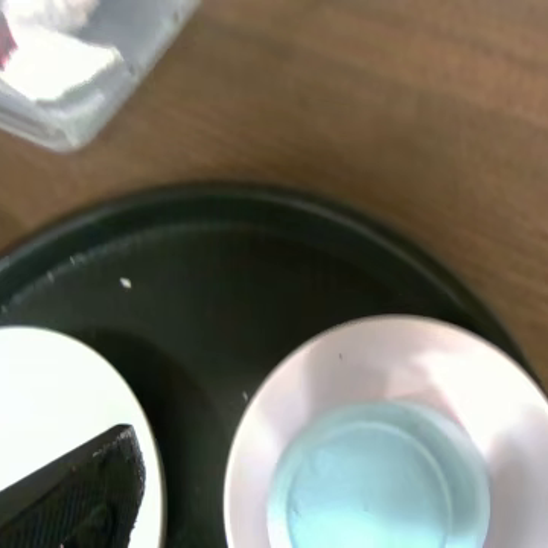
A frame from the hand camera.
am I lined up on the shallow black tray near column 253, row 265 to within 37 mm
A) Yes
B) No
B
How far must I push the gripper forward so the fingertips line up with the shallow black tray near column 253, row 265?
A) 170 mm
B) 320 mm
A
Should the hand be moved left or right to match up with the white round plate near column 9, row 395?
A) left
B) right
A
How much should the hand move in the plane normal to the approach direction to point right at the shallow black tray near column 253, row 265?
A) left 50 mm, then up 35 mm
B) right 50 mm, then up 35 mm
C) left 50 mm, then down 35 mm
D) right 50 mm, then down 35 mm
C
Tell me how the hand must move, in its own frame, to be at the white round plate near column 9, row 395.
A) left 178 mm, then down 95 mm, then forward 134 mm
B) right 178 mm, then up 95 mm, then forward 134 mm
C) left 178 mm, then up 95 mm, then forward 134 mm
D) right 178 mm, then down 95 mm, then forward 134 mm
A
